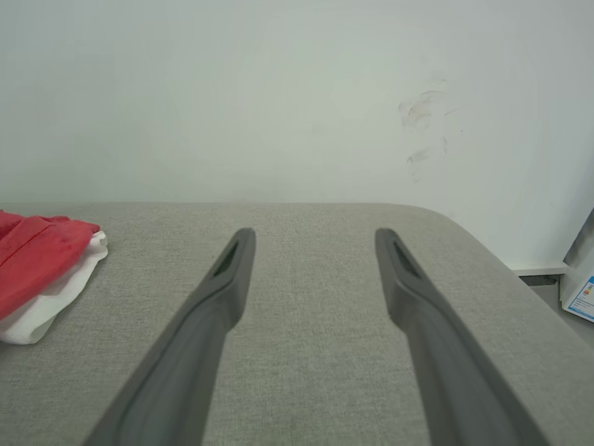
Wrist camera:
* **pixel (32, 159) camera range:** 54 centimeters
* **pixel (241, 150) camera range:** 56 centimeters
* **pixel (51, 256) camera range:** 25 centimeters
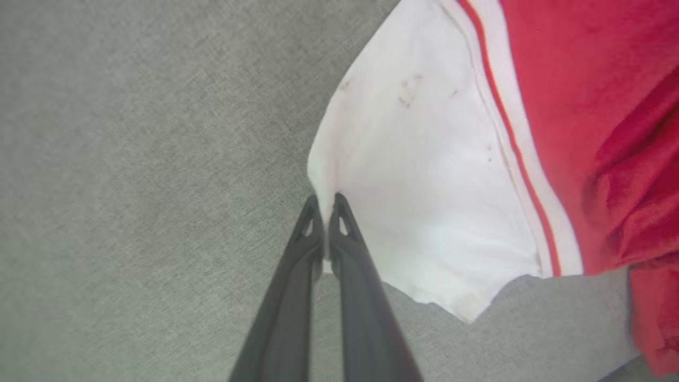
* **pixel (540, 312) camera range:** 15 centimeters
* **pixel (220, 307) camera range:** 14 centimeters
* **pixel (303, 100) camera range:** 12 centimeters
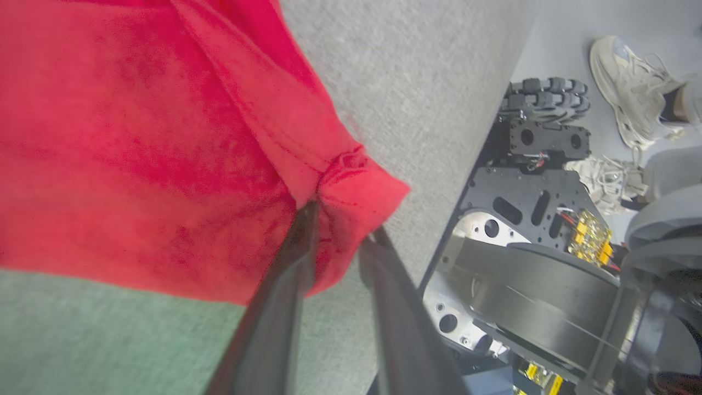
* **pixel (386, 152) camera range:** 11 centimeters
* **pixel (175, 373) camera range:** 9 centimeters
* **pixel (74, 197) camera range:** 7 centimeters
